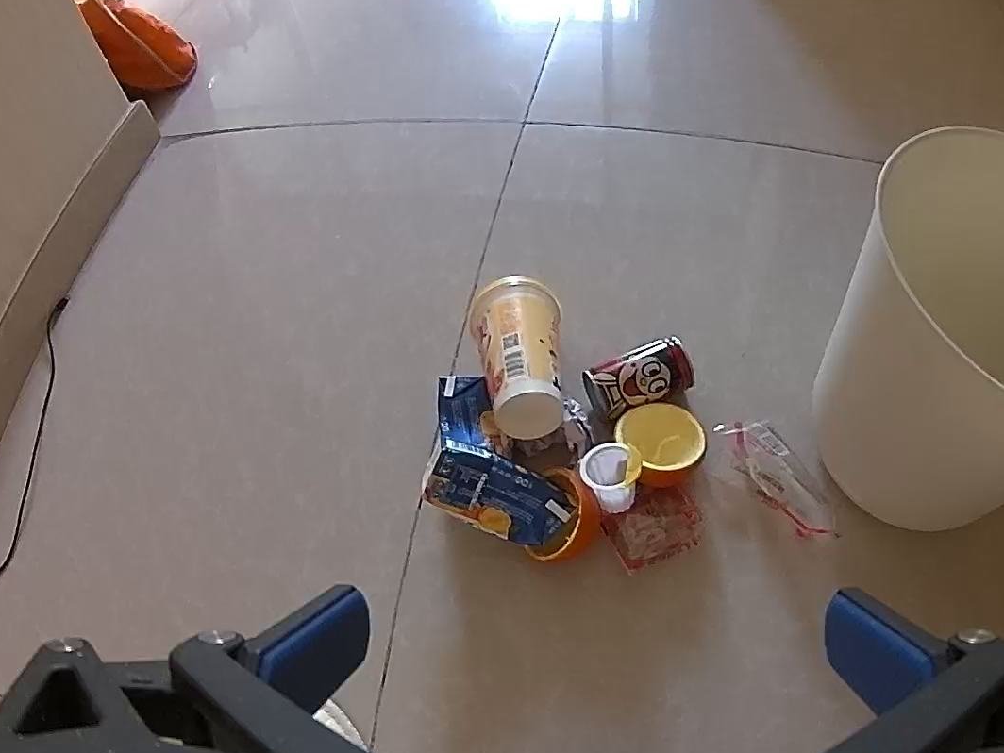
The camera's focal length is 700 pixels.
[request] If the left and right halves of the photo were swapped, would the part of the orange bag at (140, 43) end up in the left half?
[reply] no
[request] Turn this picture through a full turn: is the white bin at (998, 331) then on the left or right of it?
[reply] right
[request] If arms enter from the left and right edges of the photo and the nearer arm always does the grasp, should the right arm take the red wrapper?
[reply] yes
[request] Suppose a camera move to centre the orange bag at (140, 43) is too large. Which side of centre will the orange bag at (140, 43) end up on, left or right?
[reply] right
